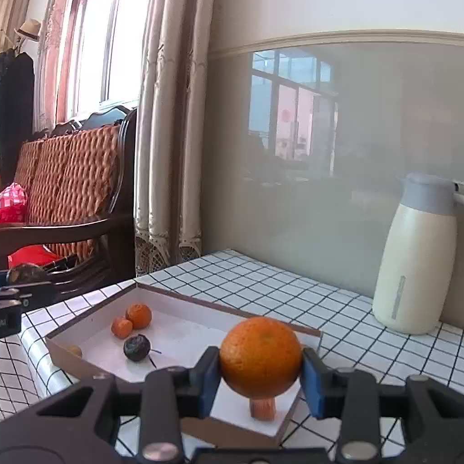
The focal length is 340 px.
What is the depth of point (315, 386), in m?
0.103
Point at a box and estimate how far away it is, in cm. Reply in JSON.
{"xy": [185, 324], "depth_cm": 53.2}
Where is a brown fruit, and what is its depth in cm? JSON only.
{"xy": [137, 314], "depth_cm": 49.6}
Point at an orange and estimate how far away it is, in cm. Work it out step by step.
Location: (260, 352)
Opposite edges: (219, 357), (301, 357)
Span in the image = 301 - 219 = 82 px
True span ≈ 3.1 cm
Distance from the camera = focal length * true span / span in the image = 340 * 3.1 / 82 = 12.9 cm
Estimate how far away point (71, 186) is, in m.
1.112
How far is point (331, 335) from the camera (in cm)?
54.3
